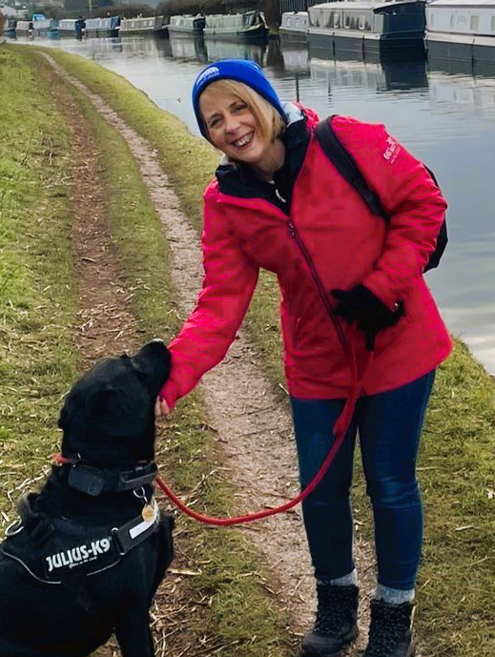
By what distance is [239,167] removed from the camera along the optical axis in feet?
12.2

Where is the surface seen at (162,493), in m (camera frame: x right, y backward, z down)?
(-0.49, -6.16, 0.94)

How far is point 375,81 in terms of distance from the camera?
40.9 metres

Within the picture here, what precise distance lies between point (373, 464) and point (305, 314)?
0.62m

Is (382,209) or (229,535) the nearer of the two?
(382,209)

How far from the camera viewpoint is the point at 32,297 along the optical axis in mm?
9724

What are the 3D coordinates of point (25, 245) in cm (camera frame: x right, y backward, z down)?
(-250, -1188, -94)

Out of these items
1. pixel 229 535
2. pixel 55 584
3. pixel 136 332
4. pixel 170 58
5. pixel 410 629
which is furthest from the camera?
pixel 170 58

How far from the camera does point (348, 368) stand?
391 centimetres

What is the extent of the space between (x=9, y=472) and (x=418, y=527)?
273 cm

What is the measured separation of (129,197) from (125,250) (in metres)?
3.17

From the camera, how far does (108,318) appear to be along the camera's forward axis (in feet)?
30.3

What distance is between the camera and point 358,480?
19.7 ft

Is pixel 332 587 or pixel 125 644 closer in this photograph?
pixel 125 644

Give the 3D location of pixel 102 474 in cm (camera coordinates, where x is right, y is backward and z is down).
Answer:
(-47, -346, 47)

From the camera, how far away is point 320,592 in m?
4.39

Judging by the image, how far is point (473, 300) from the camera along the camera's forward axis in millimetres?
11293

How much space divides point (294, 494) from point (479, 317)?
529 centimetres

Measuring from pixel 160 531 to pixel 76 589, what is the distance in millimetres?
421

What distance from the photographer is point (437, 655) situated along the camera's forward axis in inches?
170

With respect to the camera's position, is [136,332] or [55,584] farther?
[136,332]

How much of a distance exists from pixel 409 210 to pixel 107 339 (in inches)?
207

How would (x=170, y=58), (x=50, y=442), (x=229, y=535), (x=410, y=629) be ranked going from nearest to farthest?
1. (x=410, y=629)
2. (x=229, y=535)
3. (x=50, y=442)
4. (x=170, y=58)
